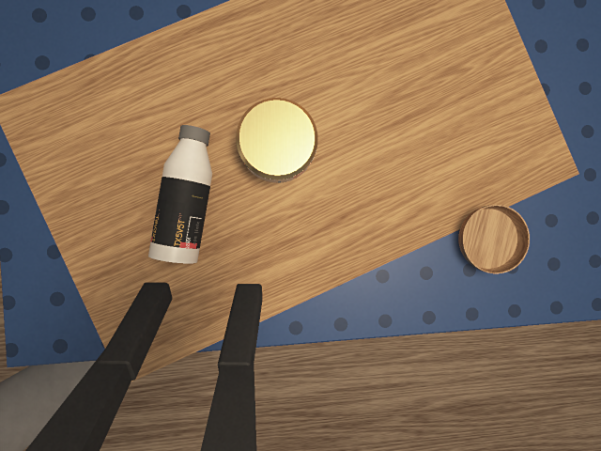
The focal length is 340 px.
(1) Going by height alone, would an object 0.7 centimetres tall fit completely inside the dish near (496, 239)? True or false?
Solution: true
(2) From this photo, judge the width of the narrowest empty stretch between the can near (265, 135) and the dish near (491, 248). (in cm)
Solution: 18.5
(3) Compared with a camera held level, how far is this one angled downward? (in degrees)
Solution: 87
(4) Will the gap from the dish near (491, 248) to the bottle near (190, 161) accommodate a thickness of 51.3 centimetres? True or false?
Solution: false
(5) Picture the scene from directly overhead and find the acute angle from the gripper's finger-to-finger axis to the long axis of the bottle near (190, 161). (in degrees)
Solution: 81
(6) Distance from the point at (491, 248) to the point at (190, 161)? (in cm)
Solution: 34.7
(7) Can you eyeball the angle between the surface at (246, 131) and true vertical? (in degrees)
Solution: 90
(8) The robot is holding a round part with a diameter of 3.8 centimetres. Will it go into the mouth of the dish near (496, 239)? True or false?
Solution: true
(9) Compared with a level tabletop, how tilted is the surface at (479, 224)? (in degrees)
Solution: 0
